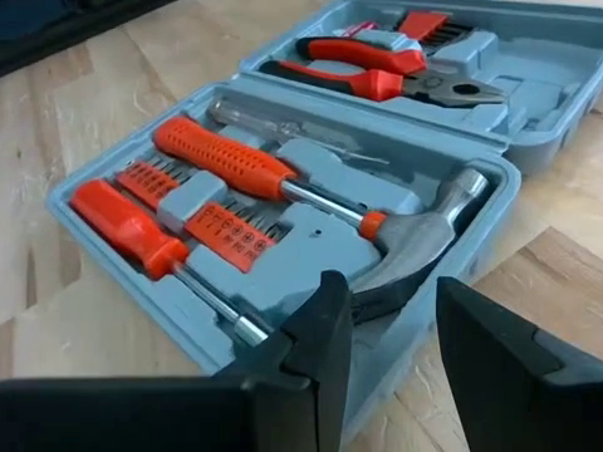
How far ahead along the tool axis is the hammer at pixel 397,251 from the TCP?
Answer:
About 27 millimeters along the axis.
